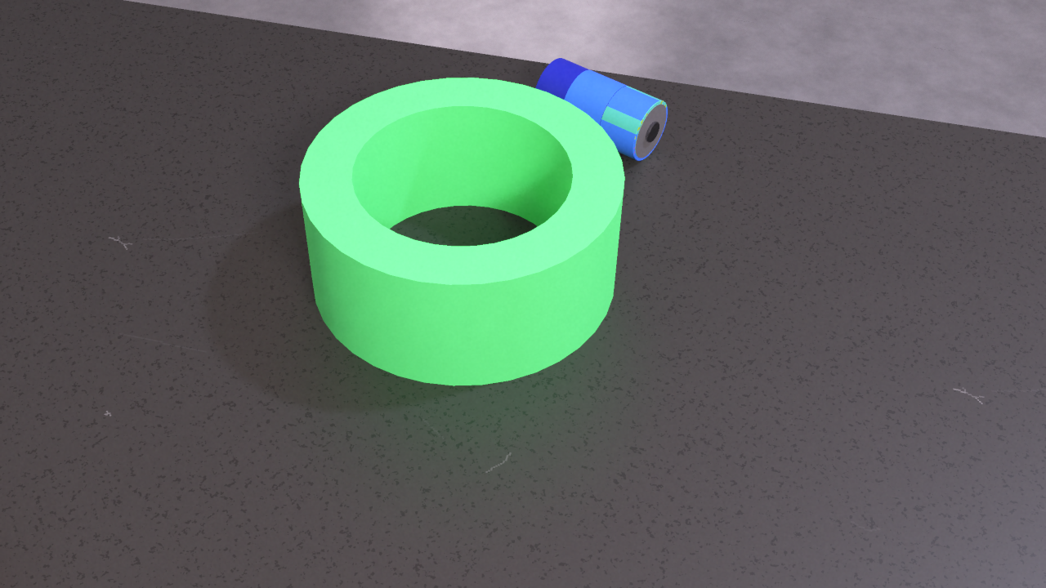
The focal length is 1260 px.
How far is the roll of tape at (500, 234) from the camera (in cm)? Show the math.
True span: about 10.6 cm
Endpoints: (303, 216), (617, 246)
Span in the image = sqrt((617 - 303)^2 + (246 - 216)^2) = 315 px
Distance from the camera = focal length * true span / span in the image = 1260 * 10.6 / 315 = 42.4 cm
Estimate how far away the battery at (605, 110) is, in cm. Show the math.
True span: about 5.5 cm
Endpoints: (538, 80), (660, 135)
Span in the image = sqrt((660 - 538)^2 + (135 - 80)^2) = 134 px
Distance from the camera = focal length * true span / span in the image = 1260 * 5.5 / 134 = 51.7 cm
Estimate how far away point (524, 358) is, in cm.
42.6
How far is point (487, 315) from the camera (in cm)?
40.6
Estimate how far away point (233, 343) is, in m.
0.44
